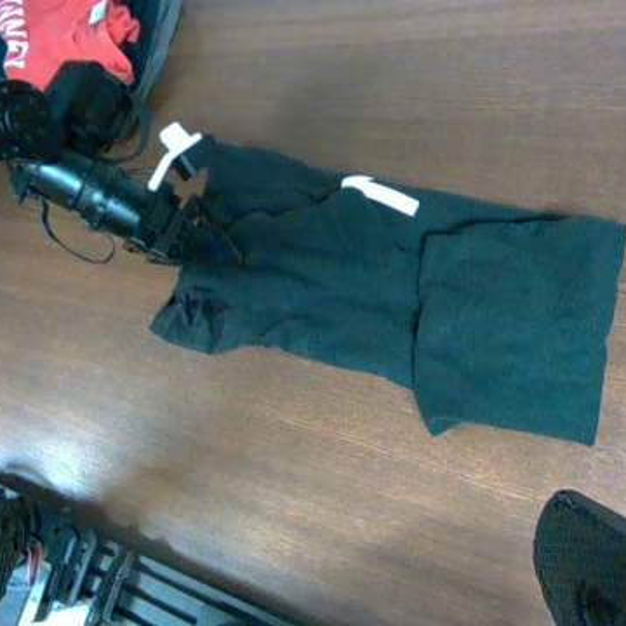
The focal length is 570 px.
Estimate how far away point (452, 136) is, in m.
0.560
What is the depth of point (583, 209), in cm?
48.5
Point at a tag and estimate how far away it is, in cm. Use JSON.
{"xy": [381, 193], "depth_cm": 54.7}
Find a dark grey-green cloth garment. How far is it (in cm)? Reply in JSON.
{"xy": [451, 301], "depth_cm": 46.8}
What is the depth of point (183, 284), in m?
0.562
